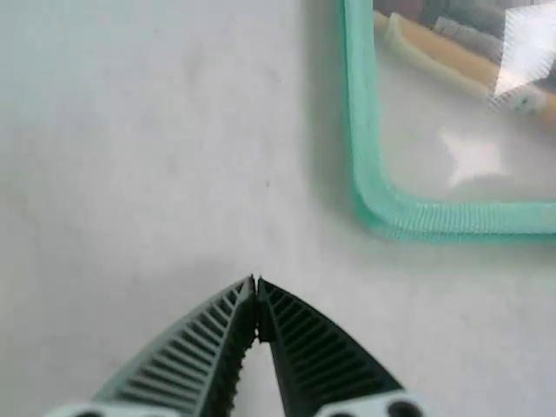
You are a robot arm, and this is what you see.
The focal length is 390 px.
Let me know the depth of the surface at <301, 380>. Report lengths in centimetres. ~8.9 cm
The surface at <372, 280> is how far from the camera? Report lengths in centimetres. ~19.0 cm
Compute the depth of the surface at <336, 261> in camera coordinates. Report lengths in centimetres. ~19.0 cm
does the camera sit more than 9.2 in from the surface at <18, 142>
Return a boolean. false
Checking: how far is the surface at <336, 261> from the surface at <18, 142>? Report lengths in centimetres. ~16.2 cm
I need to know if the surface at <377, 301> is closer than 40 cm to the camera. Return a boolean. true
